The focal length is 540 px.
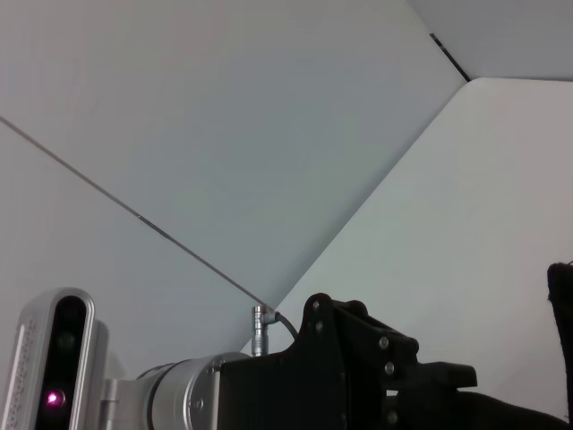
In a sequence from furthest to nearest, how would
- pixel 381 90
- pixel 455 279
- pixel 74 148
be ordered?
pixel 381 90
pixel 74 148
pixel 455 279

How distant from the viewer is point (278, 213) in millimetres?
713

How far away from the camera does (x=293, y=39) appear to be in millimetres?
658

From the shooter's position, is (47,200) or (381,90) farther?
(381,90)

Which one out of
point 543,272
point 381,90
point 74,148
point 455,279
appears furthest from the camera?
point 381,90

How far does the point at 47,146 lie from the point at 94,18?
0.481 ft

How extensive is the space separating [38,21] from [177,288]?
1.115ft

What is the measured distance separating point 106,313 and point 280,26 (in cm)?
40.6

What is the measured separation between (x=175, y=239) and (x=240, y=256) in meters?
0.088

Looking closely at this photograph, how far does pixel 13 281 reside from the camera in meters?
0.621

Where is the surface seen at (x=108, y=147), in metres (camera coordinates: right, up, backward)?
(-0.209, 0.078, -0.619)

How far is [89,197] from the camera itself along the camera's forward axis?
0.626 metres

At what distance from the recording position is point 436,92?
742mm

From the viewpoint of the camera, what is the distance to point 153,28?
0.603 meters

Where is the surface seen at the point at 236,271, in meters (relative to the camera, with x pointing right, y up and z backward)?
(-0.074, -0.073, -0.714)

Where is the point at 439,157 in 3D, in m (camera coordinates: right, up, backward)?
(0.181, 0.073, -0.671)

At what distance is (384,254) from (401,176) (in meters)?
0.132

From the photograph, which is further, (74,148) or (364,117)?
(364,117)

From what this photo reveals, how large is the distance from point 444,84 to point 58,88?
485 millimetres

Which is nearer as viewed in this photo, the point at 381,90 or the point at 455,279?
the point at 455,279

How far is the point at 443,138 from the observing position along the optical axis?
2.270 ft

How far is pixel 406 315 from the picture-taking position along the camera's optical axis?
20.96 inches

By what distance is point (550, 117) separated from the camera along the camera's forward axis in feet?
1.874
